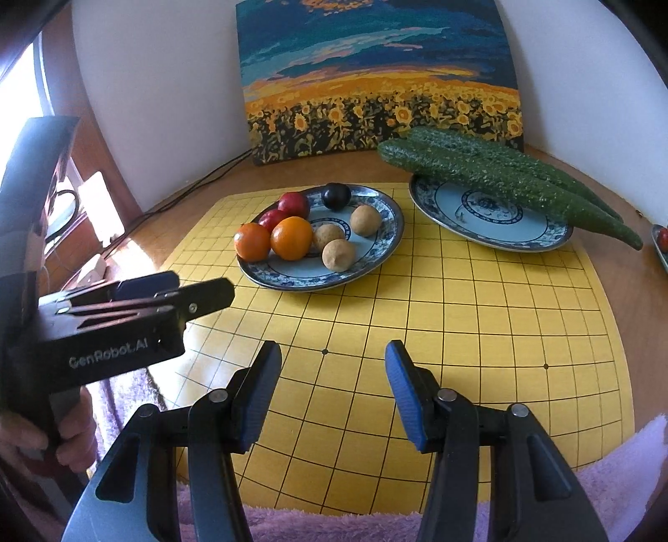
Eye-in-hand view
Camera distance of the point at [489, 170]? Approx. 18.3 cm.
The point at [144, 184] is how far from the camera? Approx. 42.1 cm.
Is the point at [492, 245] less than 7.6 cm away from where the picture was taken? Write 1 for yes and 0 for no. 0
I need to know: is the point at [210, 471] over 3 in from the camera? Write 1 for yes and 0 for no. 0
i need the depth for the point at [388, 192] Approx. 26.8 cm.
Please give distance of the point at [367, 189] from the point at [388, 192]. Approx. 3.3 cm.
